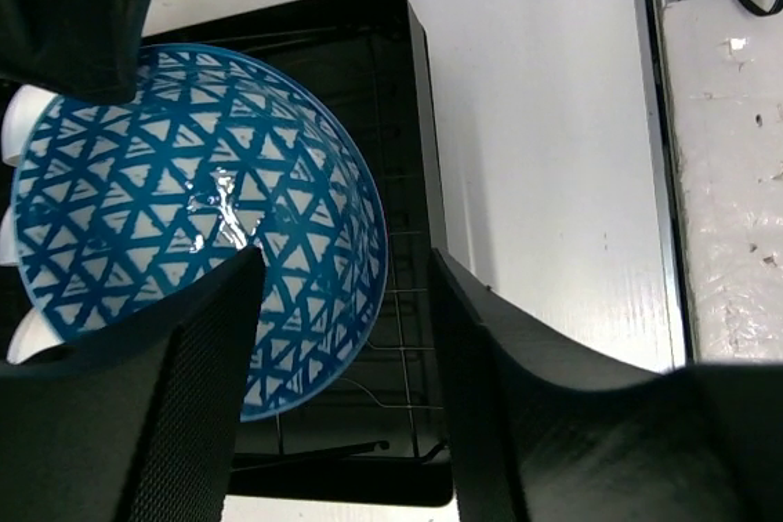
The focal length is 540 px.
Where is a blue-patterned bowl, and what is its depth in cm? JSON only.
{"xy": [136, 196], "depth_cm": 19.4}
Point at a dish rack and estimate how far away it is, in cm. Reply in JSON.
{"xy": [365, 442], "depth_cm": 36.0}
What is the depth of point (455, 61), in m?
0.398
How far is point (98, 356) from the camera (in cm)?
7.4
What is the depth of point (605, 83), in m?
0.368
